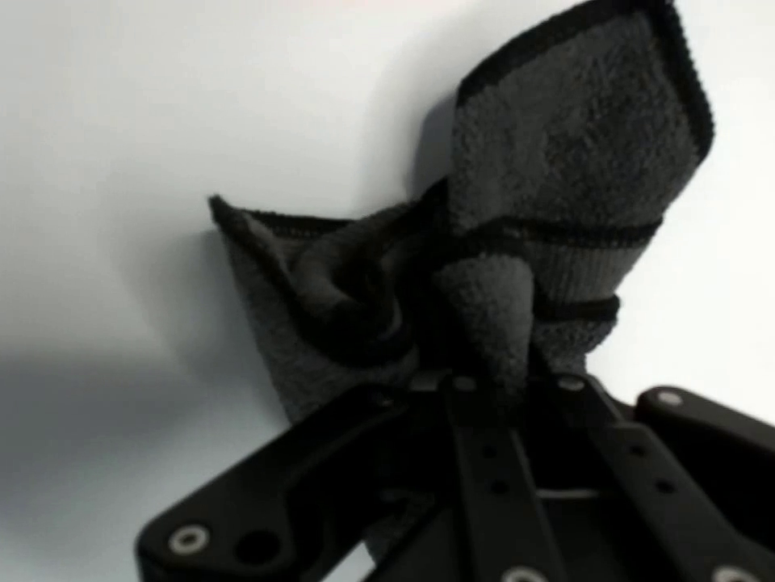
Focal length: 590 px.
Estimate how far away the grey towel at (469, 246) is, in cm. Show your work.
True span: about 12.1 cm
Edges: (263, 356), (711, 118)
Span in the image = sqrt((711 - 263)^2 + (356 - 118)^2) = 507 px
Depth = focal length * true span / span in the image = 590 * 12.1 / 507 = 14.1 cm
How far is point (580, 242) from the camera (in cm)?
14.5
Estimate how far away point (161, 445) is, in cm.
17.5
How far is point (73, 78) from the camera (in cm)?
15.3
